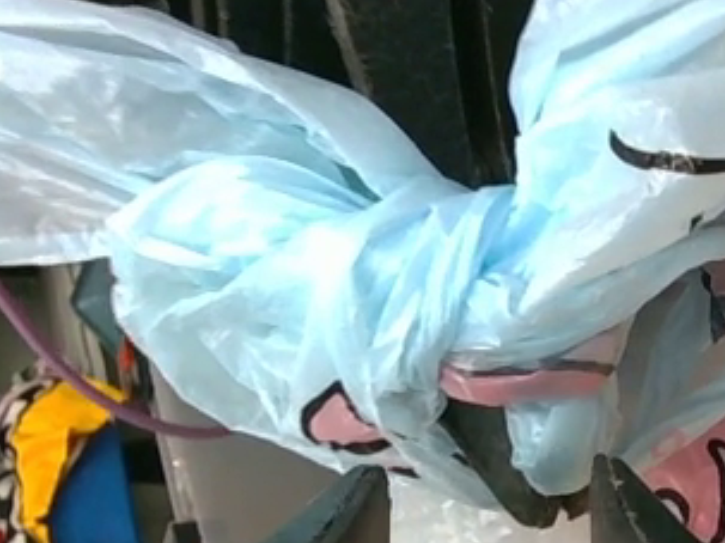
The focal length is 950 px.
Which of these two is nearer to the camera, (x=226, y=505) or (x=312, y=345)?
(x=312, y=345)

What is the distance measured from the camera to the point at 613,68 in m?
0.120

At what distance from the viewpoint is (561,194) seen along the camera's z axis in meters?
0.127

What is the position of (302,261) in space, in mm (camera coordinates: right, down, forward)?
(-9, -1, 150)

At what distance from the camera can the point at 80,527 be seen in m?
1.764

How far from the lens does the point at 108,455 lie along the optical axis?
1.878 metres

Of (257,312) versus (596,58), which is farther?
(257,312)

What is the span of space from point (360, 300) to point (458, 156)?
0.126ft

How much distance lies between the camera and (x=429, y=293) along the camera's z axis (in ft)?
0.456

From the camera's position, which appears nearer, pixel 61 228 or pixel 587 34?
pixel 587 34

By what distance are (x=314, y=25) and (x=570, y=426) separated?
8.1cm

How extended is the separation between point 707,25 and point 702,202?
0.070 feet

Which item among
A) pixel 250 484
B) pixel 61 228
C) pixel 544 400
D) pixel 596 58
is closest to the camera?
pixel 596 58

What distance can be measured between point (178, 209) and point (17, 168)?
3.2 centimetres

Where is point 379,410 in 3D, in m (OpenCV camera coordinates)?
(0.003, 0.022, 0.152)

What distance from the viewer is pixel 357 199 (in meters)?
0.153

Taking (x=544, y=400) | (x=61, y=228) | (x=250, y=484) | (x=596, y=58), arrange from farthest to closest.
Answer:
(x=250, y=484) > (x=61, y=228) > (x=544, y=400) > (x=596, y=58)

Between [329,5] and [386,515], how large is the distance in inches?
3.24

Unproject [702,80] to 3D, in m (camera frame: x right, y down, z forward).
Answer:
(0.041, -0.024, 0.113)

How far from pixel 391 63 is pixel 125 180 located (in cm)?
4.9

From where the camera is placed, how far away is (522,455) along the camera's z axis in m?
0.153

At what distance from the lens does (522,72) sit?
136 millimetres

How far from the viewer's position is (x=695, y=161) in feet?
0.365
